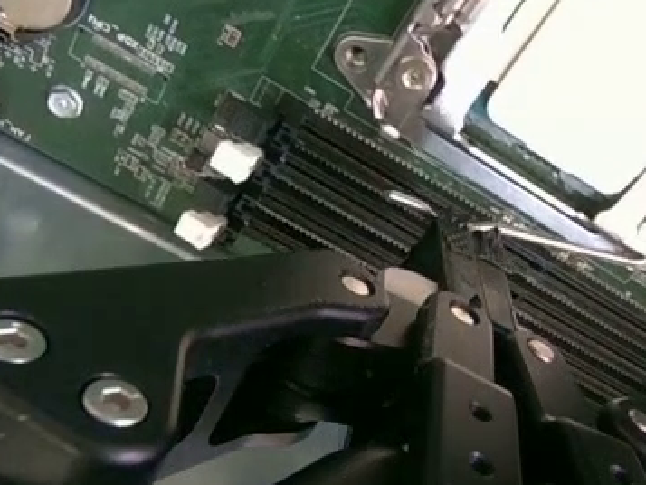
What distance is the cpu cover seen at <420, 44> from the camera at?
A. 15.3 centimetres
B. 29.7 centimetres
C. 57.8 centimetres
A
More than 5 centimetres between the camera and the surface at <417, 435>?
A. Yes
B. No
A
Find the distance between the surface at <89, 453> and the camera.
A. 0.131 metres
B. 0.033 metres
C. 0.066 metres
C
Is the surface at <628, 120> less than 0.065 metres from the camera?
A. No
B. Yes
A
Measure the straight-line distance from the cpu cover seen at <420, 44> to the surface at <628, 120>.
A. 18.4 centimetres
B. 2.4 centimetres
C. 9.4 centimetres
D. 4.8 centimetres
D
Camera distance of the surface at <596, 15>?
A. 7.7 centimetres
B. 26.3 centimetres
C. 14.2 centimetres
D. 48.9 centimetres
C
